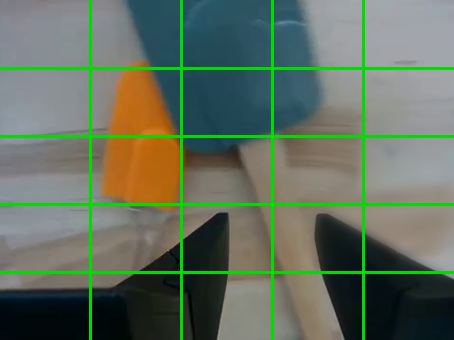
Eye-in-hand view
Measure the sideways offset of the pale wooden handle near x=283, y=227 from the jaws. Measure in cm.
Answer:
0.8 centimeters right, approximately.
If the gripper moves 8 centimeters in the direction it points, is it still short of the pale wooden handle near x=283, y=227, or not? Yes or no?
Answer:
no
